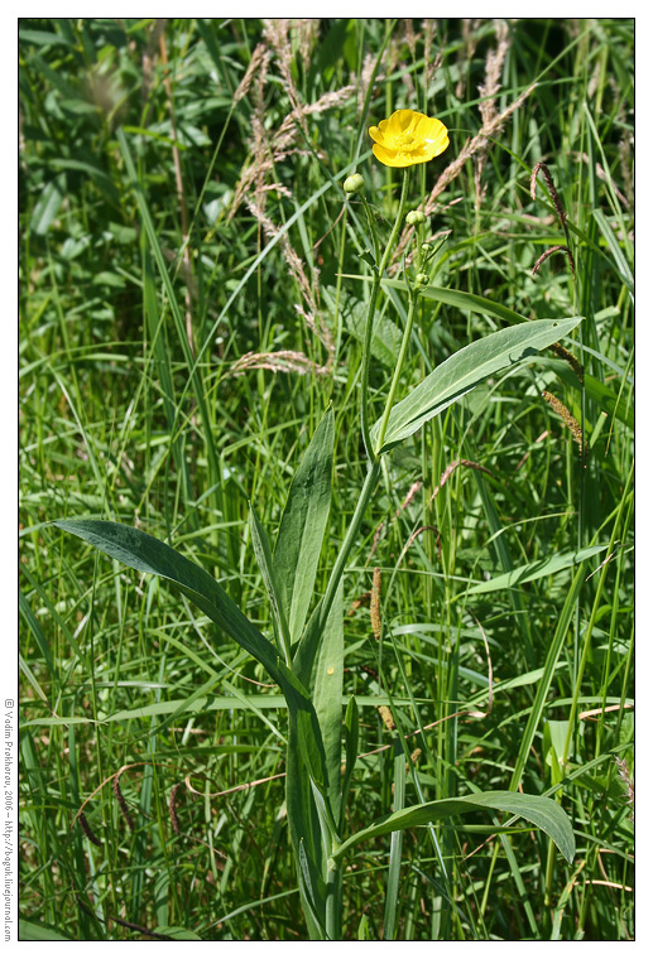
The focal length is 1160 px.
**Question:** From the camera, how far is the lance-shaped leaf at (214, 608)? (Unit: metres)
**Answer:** 0.530 metres

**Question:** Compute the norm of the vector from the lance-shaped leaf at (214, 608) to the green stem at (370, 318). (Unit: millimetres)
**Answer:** 149 millimetres

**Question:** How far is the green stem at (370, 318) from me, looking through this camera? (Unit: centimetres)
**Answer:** 52.0 centimetres

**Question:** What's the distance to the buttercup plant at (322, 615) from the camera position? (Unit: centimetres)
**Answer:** 56.1 centimetres

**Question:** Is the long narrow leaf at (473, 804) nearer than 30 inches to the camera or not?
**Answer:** yes

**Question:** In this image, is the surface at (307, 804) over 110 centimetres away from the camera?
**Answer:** no

